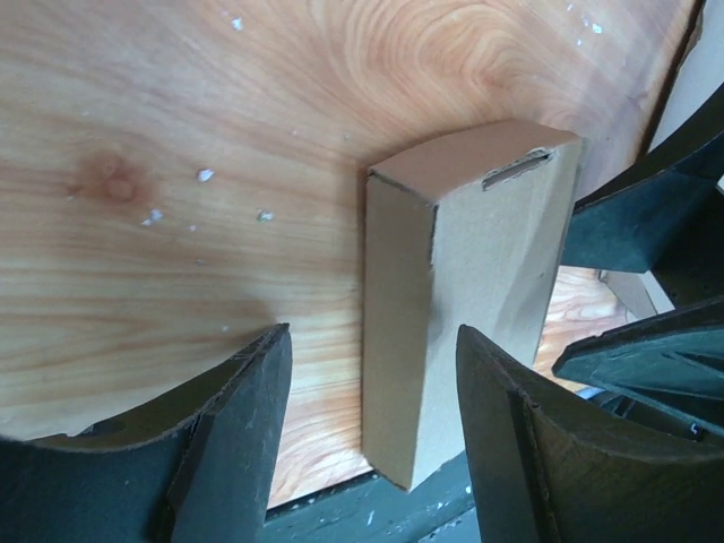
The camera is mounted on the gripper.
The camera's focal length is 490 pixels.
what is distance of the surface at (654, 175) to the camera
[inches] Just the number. 7.8
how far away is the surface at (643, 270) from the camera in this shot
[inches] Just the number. 9.3
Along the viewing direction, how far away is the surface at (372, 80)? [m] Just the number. 0.137
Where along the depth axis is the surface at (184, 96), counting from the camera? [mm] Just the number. 106
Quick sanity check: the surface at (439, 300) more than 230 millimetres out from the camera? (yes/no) no
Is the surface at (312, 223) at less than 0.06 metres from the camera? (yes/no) no
